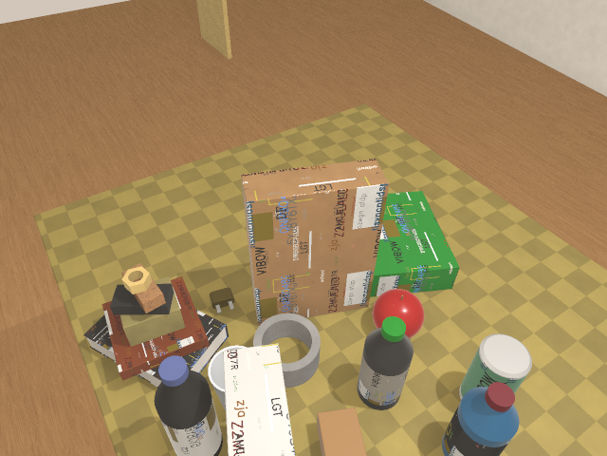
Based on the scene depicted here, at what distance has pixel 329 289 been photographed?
2.499ft

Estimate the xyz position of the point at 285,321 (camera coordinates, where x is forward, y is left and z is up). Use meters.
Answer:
(0.745, 0.028, -0.147)

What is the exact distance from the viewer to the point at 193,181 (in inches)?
42.01

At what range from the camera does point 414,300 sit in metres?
0.743

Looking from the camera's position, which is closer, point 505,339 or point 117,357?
point 505,339

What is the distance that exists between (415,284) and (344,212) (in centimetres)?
25.5

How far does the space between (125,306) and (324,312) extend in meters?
0.320

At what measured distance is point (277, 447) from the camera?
0.431 m

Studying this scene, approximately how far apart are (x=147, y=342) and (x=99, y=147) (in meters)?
2.285

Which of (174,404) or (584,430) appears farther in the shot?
(584,430)

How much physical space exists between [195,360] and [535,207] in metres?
2.127

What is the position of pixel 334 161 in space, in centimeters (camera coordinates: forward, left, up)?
(113.0, -7.3, 16.0)

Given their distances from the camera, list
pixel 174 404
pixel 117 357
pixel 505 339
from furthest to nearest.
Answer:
1. pixel 117 357
2. pixel 505 339
3. pixel 174 404

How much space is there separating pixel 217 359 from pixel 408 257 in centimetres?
37.2

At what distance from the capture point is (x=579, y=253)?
3.012ft

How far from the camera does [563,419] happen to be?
68.0 cm

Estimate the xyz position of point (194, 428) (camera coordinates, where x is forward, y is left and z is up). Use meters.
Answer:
(0.552, 0.127, -0.234)

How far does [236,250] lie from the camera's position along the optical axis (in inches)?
36.03

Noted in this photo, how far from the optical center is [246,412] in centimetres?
45.4

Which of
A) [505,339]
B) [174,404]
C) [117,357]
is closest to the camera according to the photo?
[174,404]

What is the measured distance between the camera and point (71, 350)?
5.730 ft

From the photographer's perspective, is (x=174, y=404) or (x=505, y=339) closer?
(x=174, y=404)

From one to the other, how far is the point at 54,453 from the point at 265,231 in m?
1.312
